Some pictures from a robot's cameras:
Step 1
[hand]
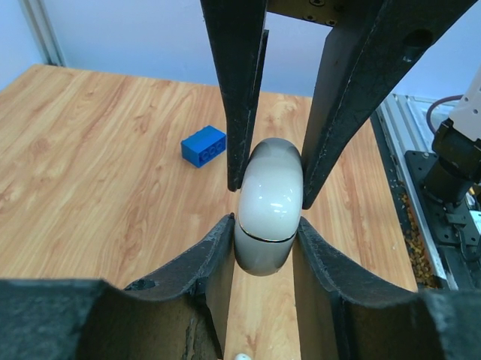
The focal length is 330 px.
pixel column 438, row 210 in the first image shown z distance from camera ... 18.6 inches.
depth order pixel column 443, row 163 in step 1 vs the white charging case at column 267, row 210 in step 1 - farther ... Pixel column 443, row 163 in step 1.
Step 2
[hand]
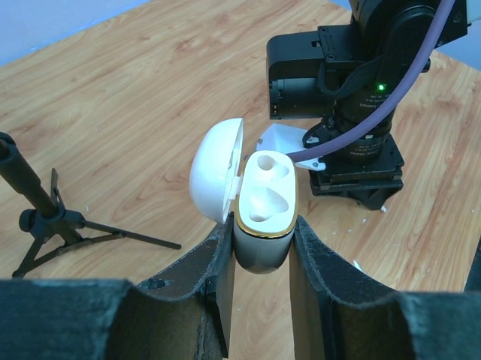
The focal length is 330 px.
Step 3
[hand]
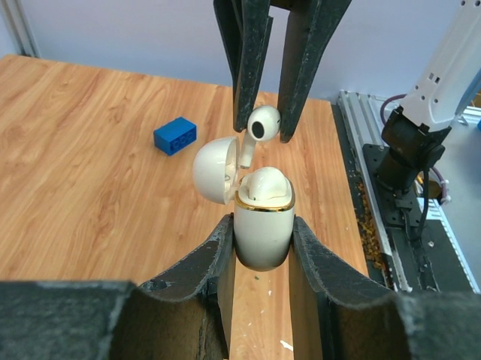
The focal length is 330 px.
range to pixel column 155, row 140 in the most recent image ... 22.1 inches.
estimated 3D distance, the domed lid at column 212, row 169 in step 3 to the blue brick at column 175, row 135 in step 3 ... 17.8 inches.
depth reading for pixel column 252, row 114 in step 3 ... 5.4 inches.
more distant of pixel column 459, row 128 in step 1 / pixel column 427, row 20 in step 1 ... Pixel column 459, row 128 in step 1.
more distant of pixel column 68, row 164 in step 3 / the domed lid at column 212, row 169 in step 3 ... Pixel column 68, row 164 in step 3.
